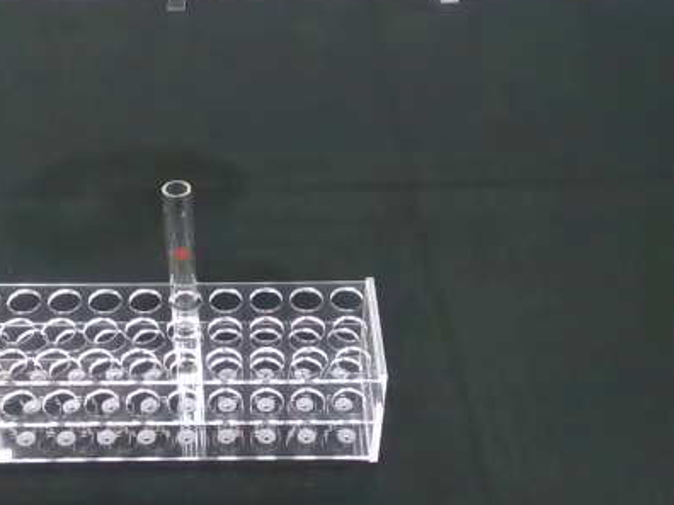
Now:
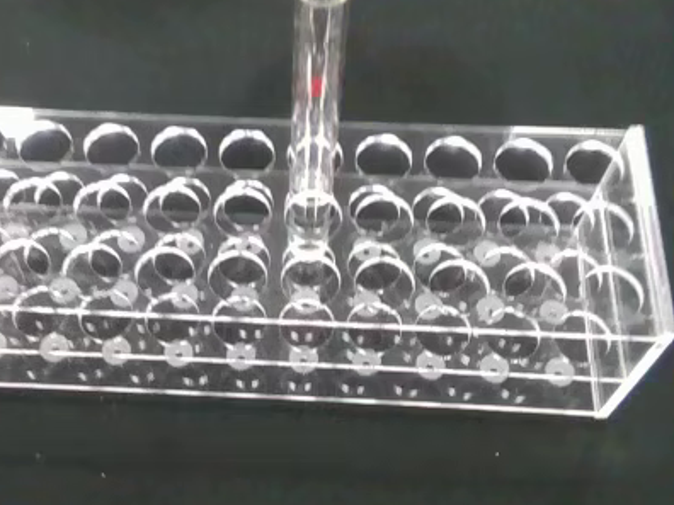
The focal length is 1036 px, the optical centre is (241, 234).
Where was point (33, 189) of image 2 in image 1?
[17, 325]
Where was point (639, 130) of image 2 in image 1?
[371, 279]
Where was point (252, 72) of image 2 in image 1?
[157, 280]
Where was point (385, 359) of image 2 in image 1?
[234, 417]
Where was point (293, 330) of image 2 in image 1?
[176, 400]
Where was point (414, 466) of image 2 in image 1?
[256, 493]
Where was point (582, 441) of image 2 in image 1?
[361, 474]
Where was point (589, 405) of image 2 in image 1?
[364, 450]
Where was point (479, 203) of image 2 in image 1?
[283, 322]
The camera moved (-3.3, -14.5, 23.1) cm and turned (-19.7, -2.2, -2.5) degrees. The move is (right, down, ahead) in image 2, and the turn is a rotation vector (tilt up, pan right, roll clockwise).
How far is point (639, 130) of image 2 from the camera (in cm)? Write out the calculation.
Match in image 1: (371, 279)
Lens distortion: small
Corrected for the turn = (371, 279) rotated by (19.7, 2.2, 2.5) degrees = (425, -81)
Shift in x = 425 - 639 = -214 px
Pixels from centre = 425 - 241 = 184 px
Depth = (focal length · move right - pixels from centre · move ahead) / shift = (1036 · (-3.3) - 184 · 23.1) / (-214) = (-3418.8 - 4250.4) / (-214) = -7669.2 / (-214) = 35.8 cm
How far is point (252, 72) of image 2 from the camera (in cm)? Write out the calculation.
Match in image 1: (157, 280)
Lens distortion: small
Corrected for the turn = (157, 280) rotated by (19.7, 2.2, 2.5) degrees = (200, -89)
Shift in y = -89 - 72 = -161 px
Pixels from centre = -89 - 234 = -323 px
Depth = (focal length · move down - pixels from centre · move ahead) / shift = (1036 · (-14.5) - (-323) · 23.1) / (-161) = (-15022 - (-7461.3)) / (-161) = -7560.7 / (-161) = 47.0 cm
